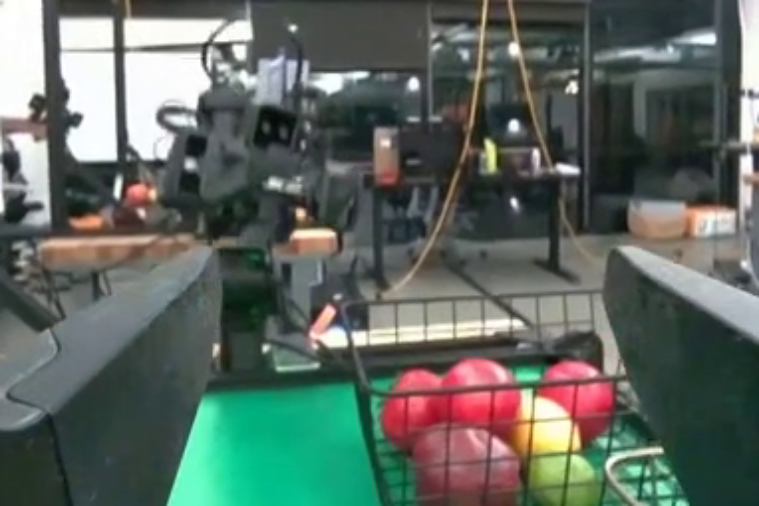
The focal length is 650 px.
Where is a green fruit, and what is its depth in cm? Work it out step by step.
Position in the image: (563, 481)
Edges: (529, 488), (601, 488)
Span in pixels = 601 − 529 = 72 px
Actual span ≈ 5.2 cm
Depth = focal length × actual span / span in pixels = 650 × 5.2 / 72 = 46.9 cm
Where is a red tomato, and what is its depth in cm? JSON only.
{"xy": [483, 407], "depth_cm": 49.5}
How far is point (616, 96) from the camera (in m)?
4.76
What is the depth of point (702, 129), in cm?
488.3
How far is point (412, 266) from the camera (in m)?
4.22
